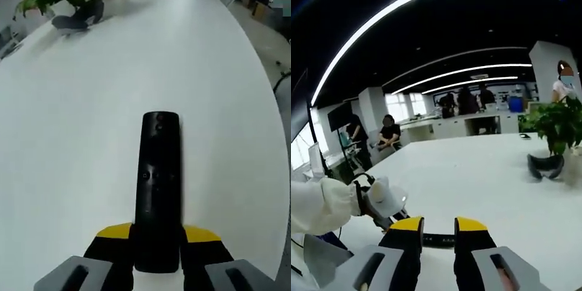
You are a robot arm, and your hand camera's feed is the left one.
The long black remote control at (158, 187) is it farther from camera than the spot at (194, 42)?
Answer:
No
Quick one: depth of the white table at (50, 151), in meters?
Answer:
0.17 meters
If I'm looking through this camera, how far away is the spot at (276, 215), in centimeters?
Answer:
11 centimeters
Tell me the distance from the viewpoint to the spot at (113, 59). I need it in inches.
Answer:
9 inches
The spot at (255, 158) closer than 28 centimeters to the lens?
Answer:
Yes
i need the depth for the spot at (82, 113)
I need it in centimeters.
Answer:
19 centimeters
